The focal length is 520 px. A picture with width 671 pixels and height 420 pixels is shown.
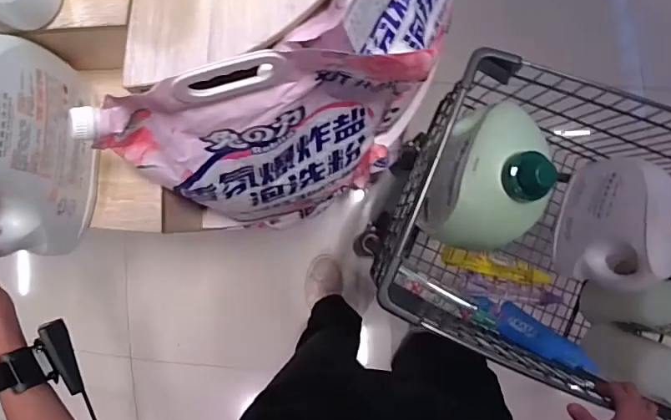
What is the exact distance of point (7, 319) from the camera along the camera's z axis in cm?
38.9

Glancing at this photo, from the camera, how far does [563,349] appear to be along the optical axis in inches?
30.35

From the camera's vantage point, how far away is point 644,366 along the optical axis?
2.295ft

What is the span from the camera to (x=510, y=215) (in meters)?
0.62

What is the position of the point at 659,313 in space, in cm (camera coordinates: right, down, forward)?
(50.0, 18.6, 68.4)

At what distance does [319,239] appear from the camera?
138.3cm

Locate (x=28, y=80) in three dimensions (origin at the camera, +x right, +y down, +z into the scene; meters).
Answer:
(-0.300, -0.110, 0.422)

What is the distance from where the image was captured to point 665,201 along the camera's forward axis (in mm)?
643

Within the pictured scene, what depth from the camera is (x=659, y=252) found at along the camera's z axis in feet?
2.09

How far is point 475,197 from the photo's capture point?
2.030ft

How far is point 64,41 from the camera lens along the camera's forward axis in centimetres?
52.3

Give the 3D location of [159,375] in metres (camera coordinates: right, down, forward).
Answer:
(-0.520, 0.502, 1.407)
